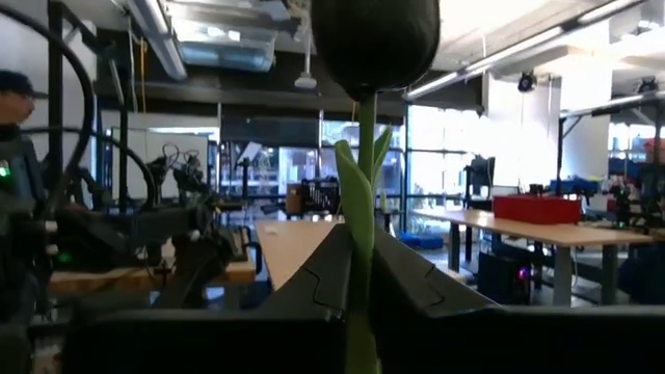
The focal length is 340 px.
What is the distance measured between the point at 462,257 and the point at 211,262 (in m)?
3.529

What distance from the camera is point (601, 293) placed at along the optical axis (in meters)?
2.434

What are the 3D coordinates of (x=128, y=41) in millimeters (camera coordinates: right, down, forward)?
(-2403, -1706, 3978)

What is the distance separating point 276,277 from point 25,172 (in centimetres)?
110.5

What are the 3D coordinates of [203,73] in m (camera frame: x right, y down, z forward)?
(-1.629, -1.424, 4.305)

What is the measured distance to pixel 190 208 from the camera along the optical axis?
481 millimetres

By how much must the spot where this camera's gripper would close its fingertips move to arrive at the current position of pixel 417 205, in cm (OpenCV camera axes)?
(118.6, 26.4, 458.0)

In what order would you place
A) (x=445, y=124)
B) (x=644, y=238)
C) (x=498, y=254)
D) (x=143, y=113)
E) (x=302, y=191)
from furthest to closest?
(x=445, y=124), (x=143, y=113), (x=302, y=191), (x=498, y=254), (x=644, y=238)

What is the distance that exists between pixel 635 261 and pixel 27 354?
3315mm

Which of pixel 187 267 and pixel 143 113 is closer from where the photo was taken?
pixel 187 267

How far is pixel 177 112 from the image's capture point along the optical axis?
427.6cm

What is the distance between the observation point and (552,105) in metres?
4.354

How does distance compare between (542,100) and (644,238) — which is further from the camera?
(542,100)

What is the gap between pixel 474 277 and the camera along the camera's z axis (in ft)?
10.975

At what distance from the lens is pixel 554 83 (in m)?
4.410

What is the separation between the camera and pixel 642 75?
13.399ft

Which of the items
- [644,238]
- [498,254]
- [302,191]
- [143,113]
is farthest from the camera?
[143,113]

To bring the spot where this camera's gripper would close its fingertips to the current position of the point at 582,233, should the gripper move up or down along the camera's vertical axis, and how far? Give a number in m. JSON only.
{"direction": "down", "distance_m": 0.296}

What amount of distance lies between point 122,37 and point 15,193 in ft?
15.406

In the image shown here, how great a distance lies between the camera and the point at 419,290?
0.066 meters

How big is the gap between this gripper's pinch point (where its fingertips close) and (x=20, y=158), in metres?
0.293

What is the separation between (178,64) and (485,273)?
3858 millimetres

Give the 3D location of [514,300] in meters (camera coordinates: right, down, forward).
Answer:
(1.570, 0.989, 2.860)

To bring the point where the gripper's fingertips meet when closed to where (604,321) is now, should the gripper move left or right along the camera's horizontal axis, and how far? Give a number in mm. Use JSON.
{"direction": "right", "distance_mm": 18}

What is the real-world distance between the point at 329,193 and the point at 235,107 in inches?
70.87

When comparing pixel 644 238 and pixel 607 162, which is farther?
pixel 607 162

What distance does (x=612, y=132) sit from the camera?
3.465 metres
